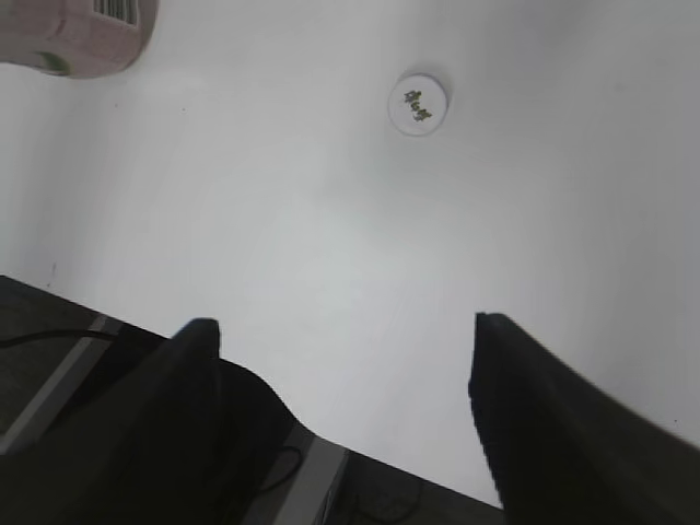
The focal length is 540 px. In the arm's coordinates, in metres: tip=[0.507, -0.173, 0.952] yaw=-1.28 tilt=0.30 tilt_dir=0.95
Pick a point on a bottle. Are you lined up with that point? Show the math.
Bottle: pixel (77, 38)
Where the gripper would land: (399, 230)
Gap right in the picture: about -0.141 m
Gap up in the picture: about 0.091 m
Picture right, in the arm's axes = (cos(yaw), sin(yaw)) = (cos(-1.28), sin(-1.28)) = (0.287, -0.958)
Picture up, in the arm's axes = (-sin(yaw), cos(yaw)) = (0.958, 0.287)
Move = gap right * picture right + gap up * picture up = -0.141 * (0.287, -0.958) + 0.091 * (0.958, 0.287) = (0.047, 0.161) m
Goal = tip + move = (0.507, -0.173) + (0.047, 0.161) = (0.554, -0.012) m
Length of the move = sqrt(0.047^2 + 0.161^2) = 0.168 m
Lined up (within 0.02 m)? 0.168 >= 0.02, so no
